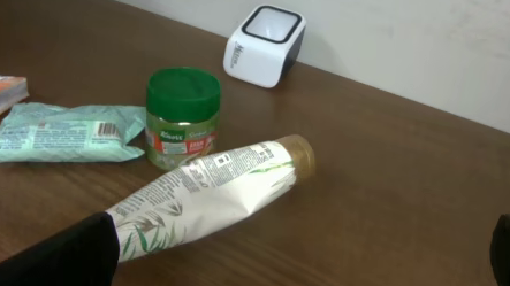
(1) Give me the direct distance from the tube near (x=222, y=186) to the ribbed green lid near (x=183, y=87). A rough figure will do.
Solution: Roughly 10 centimetres
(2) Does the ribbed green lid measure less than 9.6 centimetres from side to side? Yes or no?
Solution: Yes
